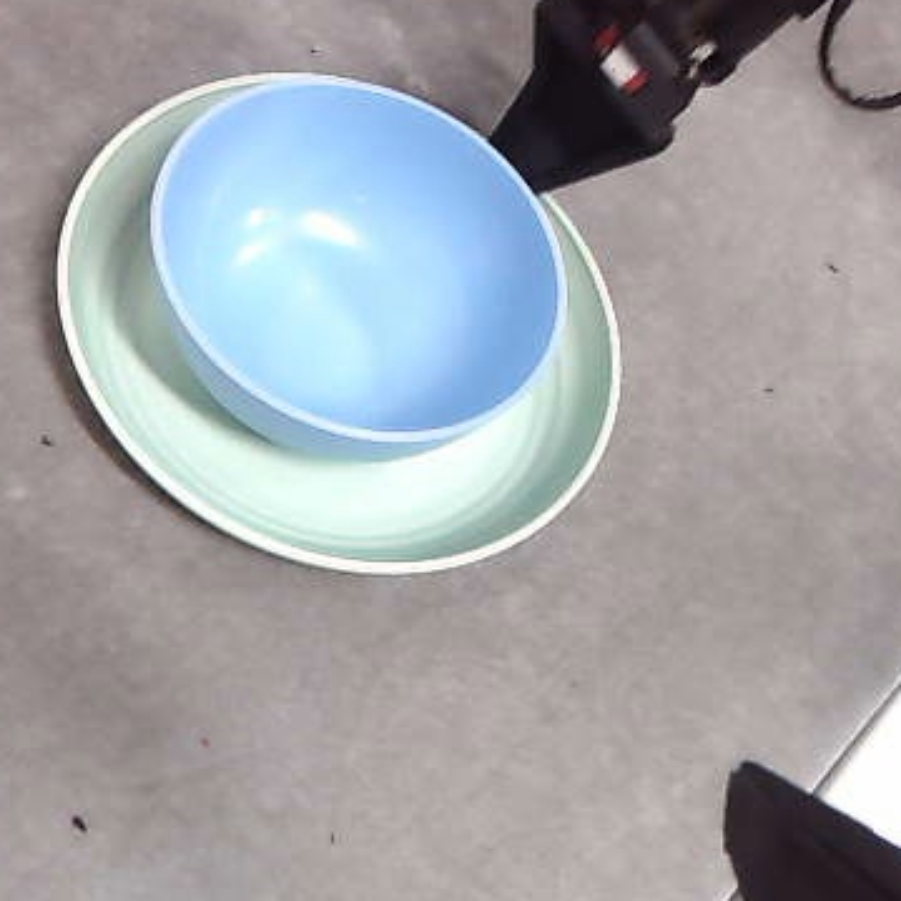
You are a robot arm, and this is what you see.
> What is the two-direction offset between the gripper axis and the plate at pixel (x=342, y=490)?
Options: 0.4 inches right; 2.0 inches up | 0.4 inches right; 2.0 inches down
0.4 inches right; 2.0 inches down
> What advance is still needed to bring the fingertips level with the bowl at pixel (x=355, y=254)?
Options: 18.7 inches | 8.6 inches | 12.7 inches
12.7 inches
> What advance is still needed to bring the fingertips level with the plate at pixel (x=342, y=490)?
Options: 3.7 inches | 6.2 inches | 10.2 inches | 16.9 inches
10.2 inches
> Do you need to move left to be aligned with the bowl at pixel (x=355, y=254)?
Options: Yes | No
No
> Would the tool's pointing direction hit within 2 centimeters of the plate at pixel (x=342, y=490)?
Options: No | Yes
No
